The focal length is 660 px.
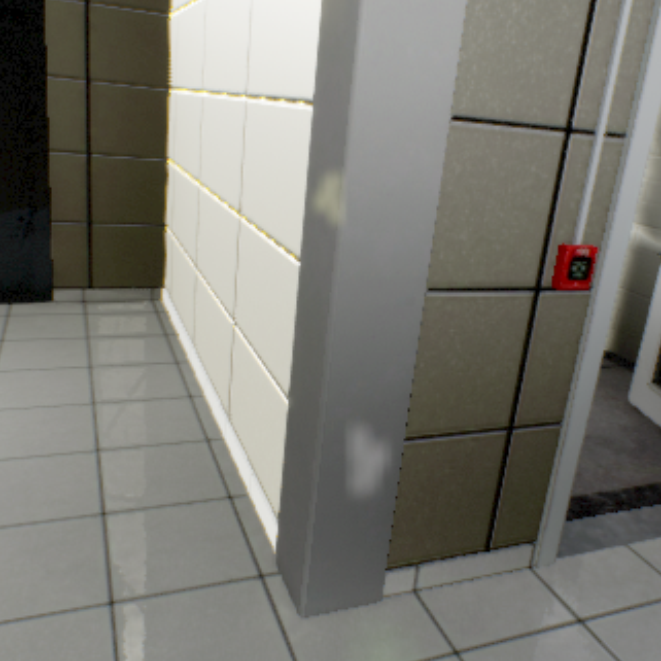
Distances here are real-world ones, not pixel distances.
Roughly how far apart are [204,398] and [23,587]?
1567mm

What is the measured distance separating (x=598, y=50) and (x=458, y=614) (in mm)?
1868

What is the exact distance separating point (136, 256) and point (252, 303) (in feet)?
8.66

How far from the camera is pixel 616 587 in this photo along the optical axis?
2474 millimetres

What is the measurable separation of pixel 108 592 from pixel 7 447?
1.11m

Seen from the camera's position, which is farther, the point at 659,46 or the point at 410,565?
the point at 410,565

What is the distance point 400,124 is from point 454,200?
0.97ft

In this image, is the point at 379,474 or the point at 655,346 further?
the point at 655,346

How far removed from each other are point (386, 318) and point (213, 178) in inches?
73.5

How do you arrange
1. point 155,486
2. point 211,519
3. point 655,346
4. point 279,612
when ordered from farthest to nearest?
point 655,346
point 155,486
point 211,519
point 279,612

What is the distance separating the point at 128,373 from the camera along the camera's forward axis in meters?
3.90

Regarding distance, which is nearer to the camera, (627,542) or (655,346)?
(627,542)

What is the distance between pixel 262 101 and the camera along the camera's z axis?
2.54 metres

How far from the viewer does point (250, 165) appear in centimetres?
273

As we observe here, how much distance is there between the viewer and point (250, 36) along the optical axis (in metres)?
2.68

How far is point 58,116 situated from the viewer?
15.0ft

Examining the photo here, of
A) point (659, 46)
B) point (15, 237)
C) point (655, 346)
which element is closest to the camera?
point (659, 46)

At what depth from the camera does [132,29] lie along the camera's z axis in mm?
4554

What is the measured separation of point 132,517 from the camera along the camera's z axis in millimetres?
2618

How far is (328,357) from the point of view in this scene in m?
1.90

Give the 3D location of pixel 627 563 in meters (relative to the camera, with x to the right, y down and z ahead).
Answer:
(1.18, 0.92, 2.62)

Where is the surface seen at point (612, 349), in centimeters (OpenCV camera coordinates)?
(221, 14, 511)

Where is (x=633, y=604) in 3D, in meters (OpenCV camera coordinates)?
(1.10, 0.99, 2.40)
